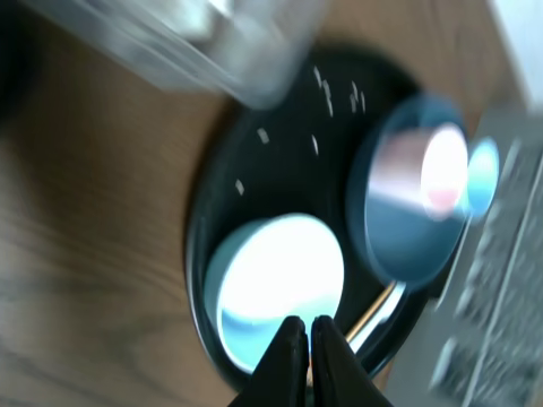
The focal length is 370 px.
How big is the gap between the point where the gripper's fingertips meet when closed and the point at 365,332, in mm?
351

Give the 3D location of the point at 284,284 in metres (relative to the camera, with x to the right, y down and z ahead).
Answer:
(0.012, 0.071, 0.322)

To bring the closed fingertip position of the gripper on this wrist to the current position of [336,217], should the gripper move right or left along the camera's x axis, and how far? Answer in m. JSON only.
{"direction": "right", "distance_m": 0.056}

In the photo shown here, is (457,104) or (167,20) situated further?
(457,104)

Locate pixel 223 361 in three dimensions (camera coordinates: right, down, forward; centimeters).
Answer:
(-3.6, 12.2, 28.7)

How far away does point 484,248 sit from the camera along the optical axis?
0.448 meters

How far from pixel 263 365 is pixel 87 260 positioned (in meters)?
0.206

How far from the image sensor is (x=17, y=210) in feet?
0.708

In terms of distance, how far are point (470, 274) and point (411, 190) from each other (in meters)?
0.220

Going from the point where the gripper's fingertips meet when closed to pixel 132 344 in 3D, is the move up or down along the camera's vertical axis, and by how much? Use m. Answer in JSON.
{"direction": "down", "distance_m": 0.064}

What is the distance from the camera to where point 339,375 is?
6.1 centimetres

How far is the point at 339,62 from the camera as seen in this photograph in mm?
335

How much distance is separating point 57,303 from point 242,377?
15.3cm

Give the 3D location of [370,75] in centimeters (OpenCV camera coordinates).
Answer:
(10.0, -12.9, 36.1)

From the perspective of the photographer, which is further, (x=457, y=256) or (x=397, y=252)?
(x=457, y=256)

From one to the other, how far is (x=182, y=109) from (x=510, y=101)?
0.575 meters

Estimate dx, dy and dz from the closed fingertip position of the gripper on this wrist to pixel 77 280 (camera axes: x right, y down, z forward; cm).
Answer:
(-12.8, 1.4, 14.3)

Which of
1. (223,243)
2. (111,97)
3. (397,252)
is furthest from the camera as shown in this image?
(397,252)

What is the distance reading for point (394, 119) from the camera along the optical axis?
0.331 metres

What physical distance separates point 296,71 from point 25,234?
0.727 feet

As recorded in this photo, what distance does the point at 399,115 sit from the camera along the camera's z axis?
0.335m

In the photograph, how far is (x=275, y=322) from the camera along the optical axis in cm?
32.6

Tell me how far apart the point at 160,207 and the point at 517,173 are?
17.52 inches

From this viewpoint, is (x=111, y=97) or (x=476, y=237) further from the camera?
(x=476, y=237)

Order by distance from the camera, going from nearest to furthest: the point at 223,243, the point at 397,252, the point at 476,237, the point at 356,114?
the point at 223,243, the point at 356,114, the point at 397,252, the point at 476,237

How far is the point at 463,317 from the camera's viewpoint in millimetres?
432

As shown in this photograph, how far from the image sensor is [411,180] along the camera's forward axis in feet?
0.982
